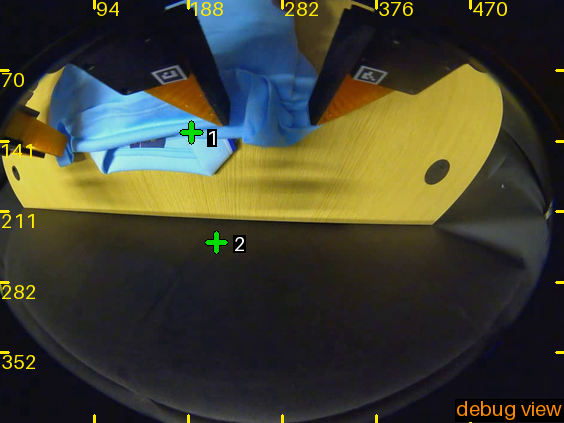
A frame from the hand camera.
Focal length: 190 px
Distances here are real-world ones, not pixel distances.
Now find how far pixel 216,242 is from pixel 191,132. about 13.2 centimeters
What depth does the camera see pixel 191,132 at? about 13.8 centimeters
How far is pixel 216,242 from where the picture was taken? about 19.9 centimeters
